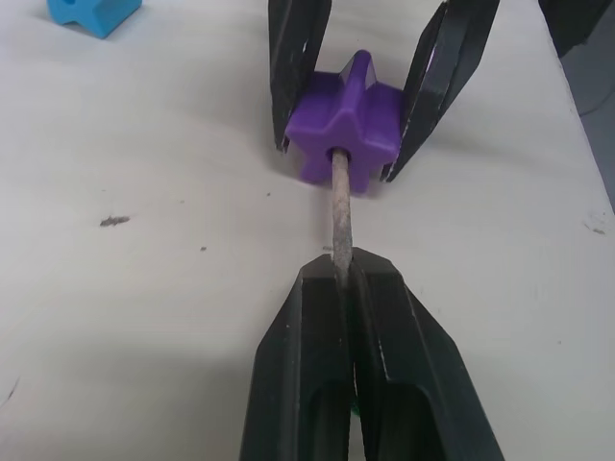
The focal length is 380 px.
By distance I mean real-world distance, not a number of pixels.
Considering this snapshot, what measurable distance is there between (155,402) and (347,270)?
0.052 meters

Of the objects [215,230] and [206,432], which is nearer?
[206,432]

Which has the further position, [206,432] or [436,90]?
[436,90]

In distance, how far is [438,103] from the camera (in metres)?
0.103

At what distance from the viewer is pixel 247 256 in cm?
10.4

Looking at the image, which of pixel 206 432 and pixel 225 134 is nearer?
pixel 206 432

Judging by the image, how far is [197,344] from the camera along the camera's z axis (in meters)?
0.090

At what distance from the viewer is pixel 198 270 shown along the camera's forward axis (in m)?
0.100

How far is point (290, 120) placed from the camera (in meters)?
0.106

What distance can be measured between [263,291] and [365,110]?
0.057m

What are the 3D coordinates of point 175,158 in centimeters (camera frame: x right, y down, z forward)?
(-4.1, -2.2, 11.8)

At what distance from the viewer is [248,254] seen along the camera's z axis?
0.104 m

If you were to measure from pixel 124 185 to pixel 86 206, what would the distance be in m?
0.012

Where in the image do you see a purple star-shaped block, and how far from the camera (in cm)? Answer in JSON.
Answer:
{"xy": [347, 130], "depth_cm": 10.1}

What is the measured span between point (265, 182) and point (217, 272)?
0.033m

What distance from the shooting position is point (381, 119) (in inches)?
4.26

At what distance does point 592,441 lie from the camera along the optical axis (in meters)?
0.092

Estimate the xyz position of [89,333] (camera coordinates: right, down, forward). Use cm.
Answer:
(-5.1, 2.5, 8.8)
